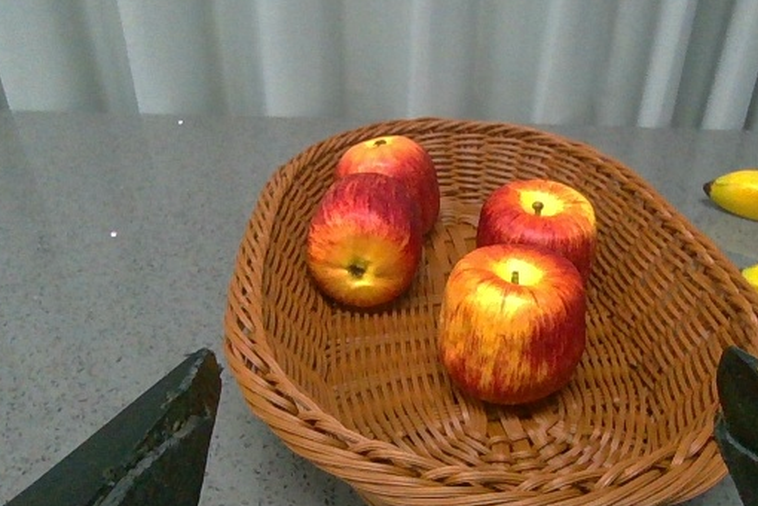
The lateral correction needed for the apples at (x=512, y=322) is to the right.
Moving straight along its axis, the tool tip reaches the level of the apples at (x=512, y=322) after 11.5 centimetres.
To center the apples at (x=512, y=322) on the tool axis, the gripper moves 3.5 centimetres to the right and 8.3 centimetres down.
